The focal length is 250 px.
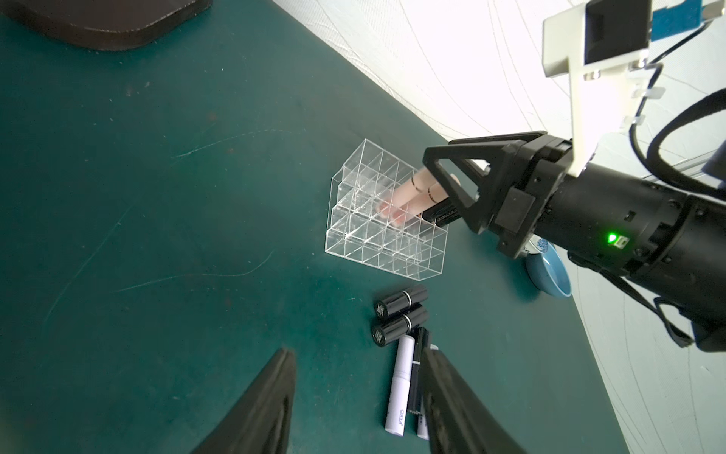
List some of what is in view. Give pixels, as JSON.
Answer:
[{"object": "clear acrylic organizer", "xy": [365, 244]}]

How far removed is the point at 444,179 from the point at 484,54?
1.245 feet

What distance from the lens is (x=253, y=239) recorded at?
228mm

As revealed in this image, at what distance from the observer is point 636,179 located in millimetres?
156

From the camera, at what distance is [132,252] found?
0.573 ft

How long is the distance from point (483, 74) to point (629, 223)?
1.400 ft

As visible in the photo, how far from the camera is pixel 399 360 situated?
0.258 meters

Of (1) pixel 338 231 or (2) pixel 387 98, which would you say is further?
(2) pixel 387 98

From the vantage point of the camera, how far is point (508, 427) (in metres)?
0.330

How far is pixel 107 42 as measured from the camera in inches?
8.23

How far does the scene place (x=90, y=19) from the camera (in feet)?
0.646

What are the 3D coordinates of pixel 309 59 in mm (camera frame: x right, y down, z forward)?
(-72, -222, 376)

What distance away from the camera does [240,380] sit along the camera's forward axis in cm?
18.3

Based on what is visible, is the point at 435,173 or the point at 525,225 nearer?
the point at 525,225

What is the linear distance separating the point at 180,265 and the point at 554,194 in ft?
0.863

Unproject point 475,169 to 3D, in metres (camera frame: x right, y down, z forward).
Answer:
(0.091, -0.037, 0.199)

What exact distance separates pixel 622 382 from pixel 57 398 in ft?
2.992

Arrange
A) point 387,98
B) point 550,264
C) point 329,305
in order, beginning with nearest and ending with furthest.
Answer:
point 329,305
point 387,98
point 550,264
